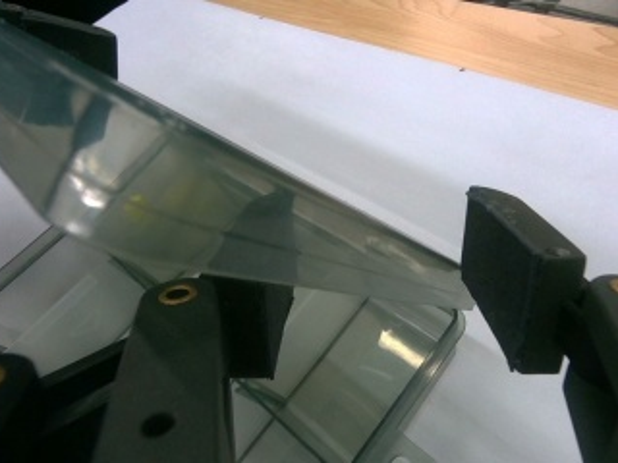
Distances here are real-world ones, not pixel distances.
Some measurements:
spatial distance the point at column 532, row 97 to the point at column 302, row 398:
20.6 cm
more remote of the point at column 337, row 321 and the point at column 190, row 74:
the point at column 190, row 74
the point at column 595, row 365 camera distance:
6.4 cm
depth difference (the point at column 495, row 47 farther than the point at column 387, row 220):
8.0 cm
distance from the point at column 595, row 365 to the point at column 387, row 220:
15.5 cm
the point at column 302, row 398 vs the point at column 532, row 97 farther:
the point at column 532, row 97
